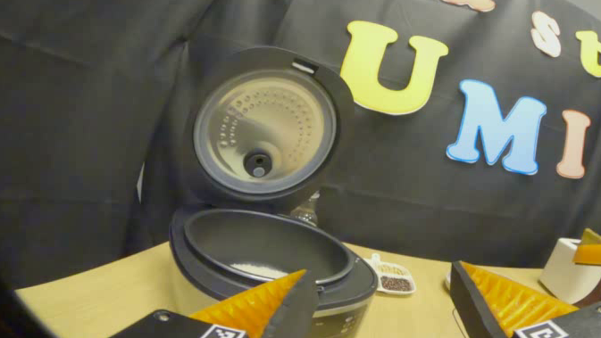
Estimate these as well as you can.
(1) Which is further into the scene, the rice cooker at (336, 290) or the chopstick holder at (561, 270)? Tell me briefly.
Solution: The chopstick holder, I'd say.
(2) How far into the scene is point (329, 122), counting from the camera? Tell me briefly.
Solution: Maybe 43.7 centimeters.
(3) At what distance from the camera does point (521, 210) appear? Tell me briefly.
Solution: Around 80.1 centimeters.
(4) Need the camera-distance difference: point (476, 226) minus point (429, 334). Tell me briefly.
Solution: About 45.9 centimeters further away.
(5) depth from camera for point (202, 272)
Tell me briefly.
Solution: Roughly 24.3 centimeters.
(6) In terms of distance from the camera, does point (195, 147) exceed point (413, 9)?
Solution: no
